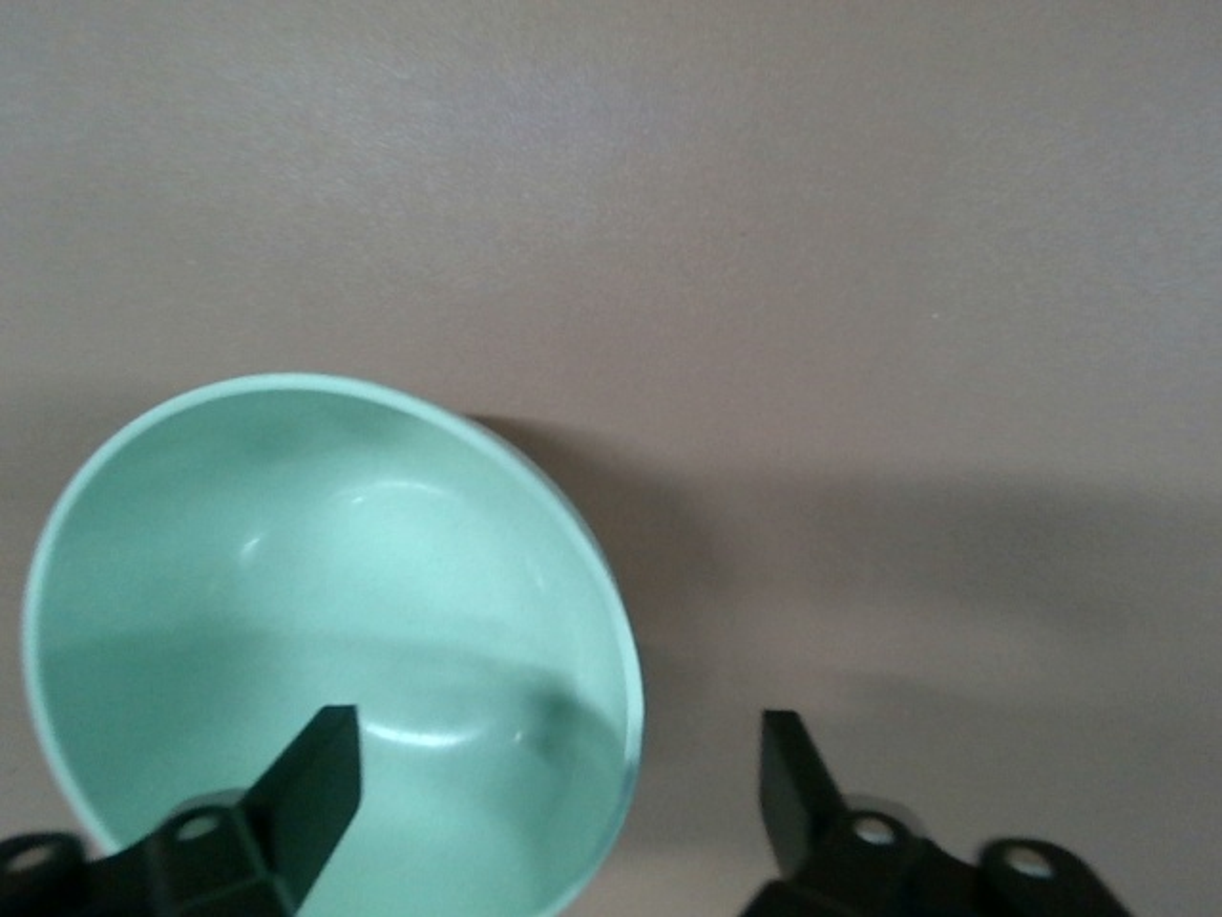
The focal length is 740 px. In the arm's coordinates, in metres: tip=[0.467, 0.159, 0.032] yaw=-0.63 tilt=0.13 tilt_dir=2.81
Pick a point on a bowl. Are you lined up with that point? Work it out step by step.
Bowl: pixel (325, 612)
Going straight down, the gripper lands at: (582, 687)
Offset right in the picture ≈ -0.072 m
Offset up in the picture ≈ 0.014 m
Picture right, in the arm's axes = (cos(yaw), sin(yaw)) = (cos(-0.63), sin(-0.63)) = (0.808, -0.589)
Picture up, in the arm's axes = (-sin(yaw), cos(yaw)) = (0.589, 0.808)
Move = offset right × picture right + offset up × picture up = -0.072 × (0.808, -0.589) + 0.014 × (0.589, 0.808) = (-0.050, 0.054) m
Target = tip + move = (0.467, 0.159) + (-0.050, 0.054) = (0.417, 0.213) m
Distance to move = √((-0.050)² + 0.054²) = 0.074 m
Lined up (within 0.02 m)? 0.074 ≥ 0.02, so no
